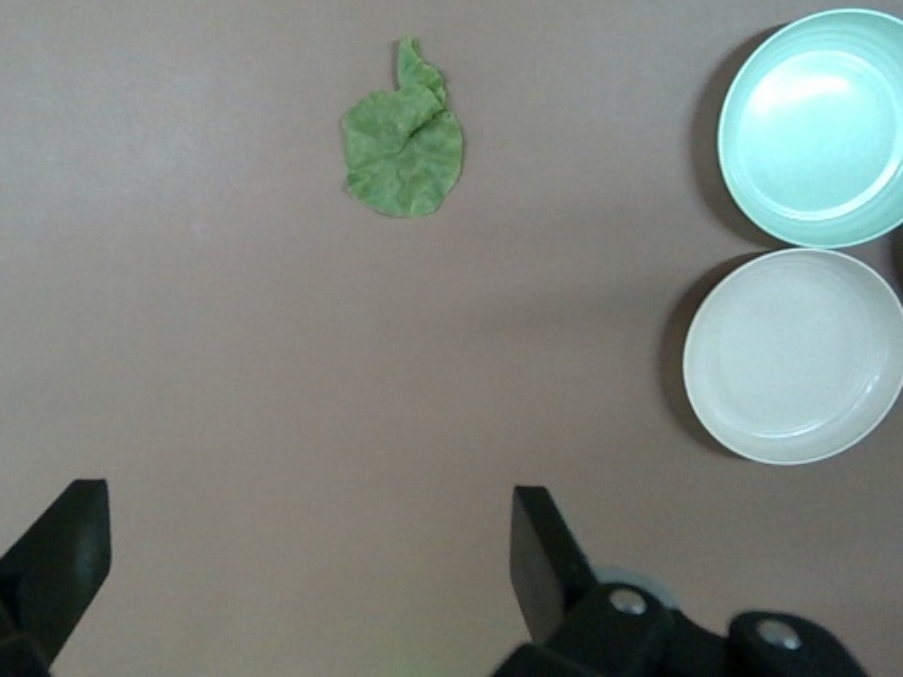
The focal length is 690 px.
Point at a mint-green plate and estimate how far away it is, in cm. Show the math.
Location: (817, 113)
Edge pixels: (815, 14), (815, 245)
Size in the image = 245 - 14 = 231 px
Actual size ≈ 19.3 cm
Depth = focal length × actual size / size in the image = 690 × 19.3 / 231 = 57.6 cm
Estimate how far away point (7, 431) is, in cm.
64.4
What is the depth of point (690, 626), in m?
0.108
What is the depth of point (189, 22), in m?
0.587
